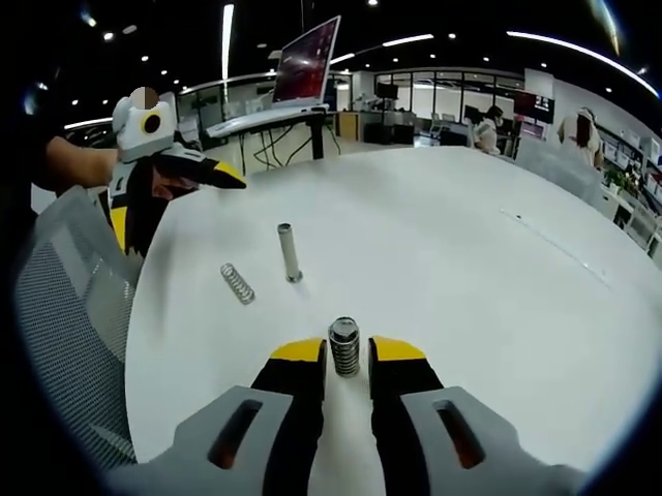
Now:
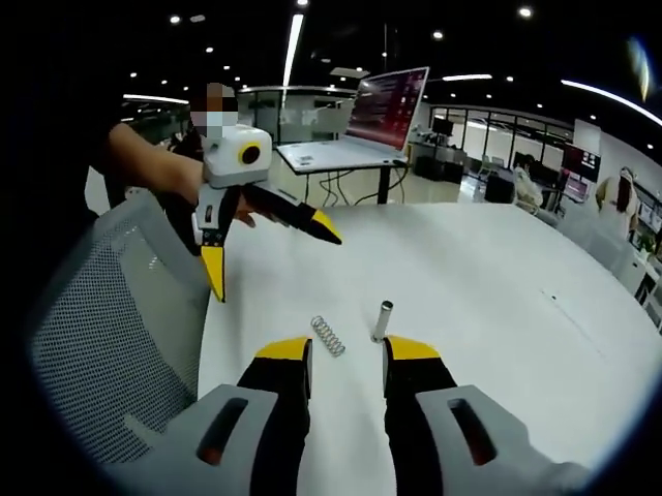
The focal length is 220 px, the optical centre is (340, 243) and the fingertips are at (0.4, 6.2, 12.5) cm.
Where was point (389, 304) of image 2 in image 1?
[287, 226]
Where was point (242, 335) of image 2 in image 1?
[169, 296]
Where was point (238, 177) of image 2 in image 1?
[145, 148]
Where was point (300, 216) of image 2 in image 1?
[206, 171]
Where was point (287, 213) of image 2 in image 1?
[193, 172]
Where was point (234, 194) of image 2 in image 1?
[146, 168]
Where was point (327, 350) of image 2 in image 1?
[237, 298]
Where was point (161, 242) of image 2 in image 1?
[93, 230]
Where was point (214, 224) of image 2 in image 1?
[123, 190]
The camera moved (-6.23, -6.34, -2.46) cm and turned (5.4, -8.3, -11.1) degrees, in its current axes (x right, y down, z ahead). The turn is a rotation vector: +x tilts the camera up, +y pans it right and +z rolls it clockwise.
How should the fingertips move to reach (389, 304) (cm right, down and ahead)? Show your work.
In image 1: (287, 226)
Lens distortion: small
Corrected for the turn = (287, 226) rotated by (-5.4, 8.3, 11.1) degrees = (322, 240)
Disparity in x = 322 - 389 = -67 px
Pixels from centre = 322 - 340 = -18 px
Depth = (focal length * move right - pixels from centre * move ahead) / disparity = (220 * (-6.23) - (-18) * (-2.46)) / (-67) = (-1370.6 - 44.28) / (-67) = -1414.88 / (-67) = 21.1 cm
Right of the camera: about 4.9 cm
Down from the camera: about 6.1 cm
From the fingertips = (right, down, depth) - fingertips = (4.9, 6.1, 21.1) - (0.4, 6.2, 12.5) = (4.5, -0.1, 8.6) cm
Between the fingers? no
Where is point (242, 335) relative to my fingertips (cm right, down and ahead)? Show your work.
In image 1: (169, 296)
Lens distortion: too large to triangulate
Depth by eye: about 22.4 cm
Right of the camera: about -11.4 cm
Down from the camera: about 10.8 cm
From the fingertips = (right, down, depth) - fingertips = (-11.4, 10.8, 22.4) - (0.4, 6.2, 12.5) = (-11.8, 4.6, 9.9) cm
Between the fingers? no
